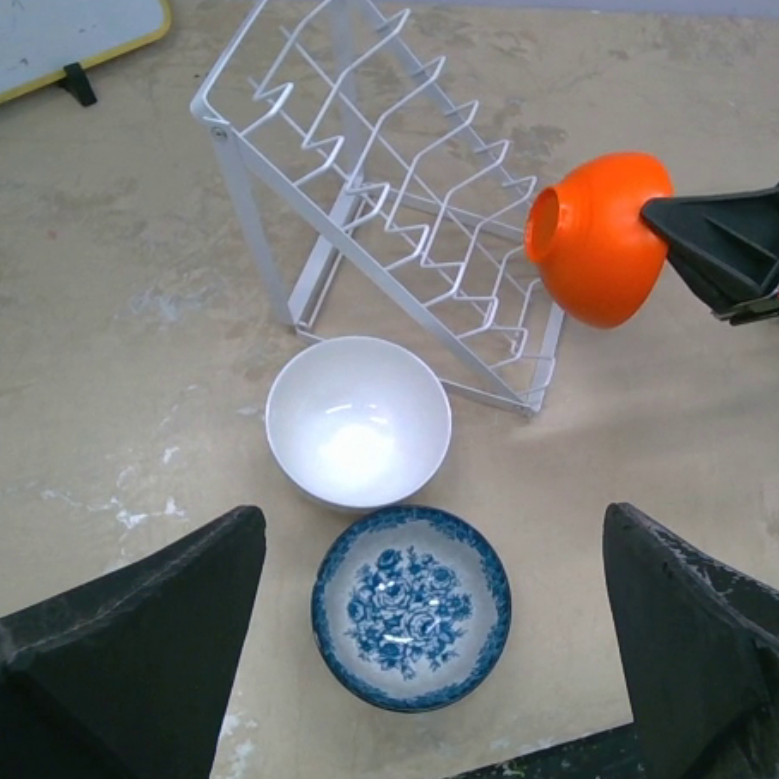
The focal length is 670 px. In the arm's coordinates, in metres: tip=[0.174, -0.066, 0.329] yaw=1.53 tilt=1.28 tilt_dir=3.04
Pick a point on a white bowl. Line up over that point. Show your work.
White bowl: pixel (356, 417)
Where the gripper would land: (358, 650)
Offset right in the image ~ -0.012 m
Offset up in the image ~ 0.153 m
Image right, in the arm's axes = (cos(yaw), sin(yaw)) = (cos(1.53), sin(1.53)) = (0.041, 0.999)
Image up, in the arm's axes = (-sin(yaw), cos(yaw)) = (-0.999, 0.041)
Move = offset right * image right + offset up * image up = -0.012 * (0.041, 0.999) + 0.153 * (-0.999, 0.041) = (-0.153, -0.006) m
New position = tip + move = (0.174, -0.066) + (-0.153, -0.006) = (0.021, -0.072) m
Distance to move = sqrt((-0.153)**2 + (-0.006)**2) = 0.153 m
Lined up already (within 0.02 m)? 0.153 >= 0.02, so no
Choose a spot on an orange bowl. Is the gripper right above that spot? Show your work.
Orange bowl: pixel (596, 254)
Where the gripper would land: (358, 650)
Offset right in the image ~ 0.112 m
Offset up in the image ~ 0.200 m
Image right, in the arm's axes = (cos(yaw), sin(yaw)) = (cos(1.53), sin(1.53)) = (0.041, 0.999)
Image up, in the arm's axes = (-sin(yaw), cos(yaw)) = (-0.999, 0.041)
Move = offset right * image right + offset up * image up = 0.112 * (0.041, 0.999) + 0.200 * (-0.999, 0.041) = (-0.195, 0.120) m
New position = tip + move = (0.174, -0.066) + (-0.195, 0.120) = (-0.021, 0.054) m
Distance to move = sqrt((-0.195)**2 + 0.120**2) = 0.229 m
Lined up (within 0.02 m)? 0.229 >= 0.02, so no
